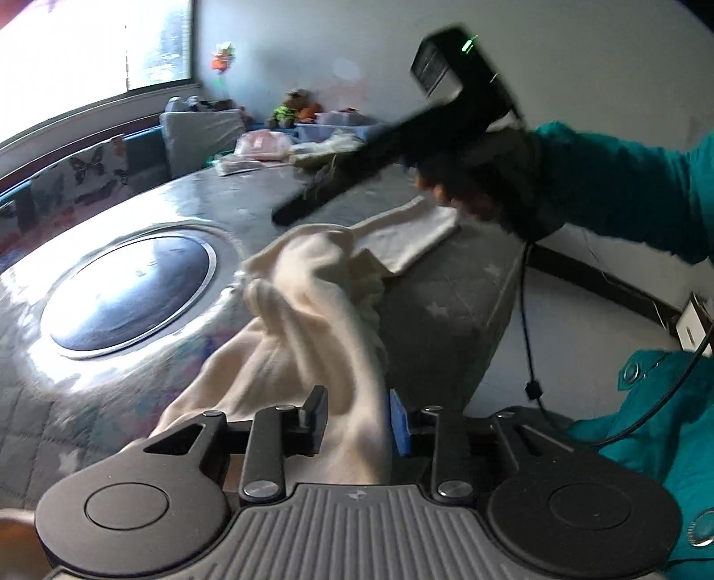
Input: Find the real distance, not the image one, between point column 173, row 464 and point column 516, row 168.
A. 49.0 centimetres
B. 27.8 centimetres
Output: B. 27.8 centimetres
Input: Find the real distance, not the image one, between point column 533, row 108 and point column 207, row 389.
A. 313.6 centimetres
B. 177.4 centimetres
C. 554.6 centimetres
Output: B. 177.4 centimetres
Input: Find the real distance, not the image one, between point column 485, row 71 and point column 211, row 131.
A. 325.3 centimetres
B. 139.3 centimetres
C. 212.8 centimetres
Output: C. 212.8 centimetres
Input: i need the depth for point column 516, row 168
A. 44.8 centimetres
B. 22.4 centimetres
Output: B. 22.4 centimetres
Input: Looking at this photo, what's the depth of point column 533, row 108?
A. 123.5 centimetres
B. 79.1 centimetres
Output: A. 123.5 centimetres
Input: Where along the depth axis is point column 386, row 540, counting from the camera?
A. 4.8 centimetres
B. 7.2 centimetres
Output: A. 4.8 centimetres
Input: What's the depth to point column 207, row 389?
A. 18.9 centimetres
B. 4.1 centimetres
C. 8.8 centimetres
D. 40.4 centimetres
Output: A. 18.9 centimetres
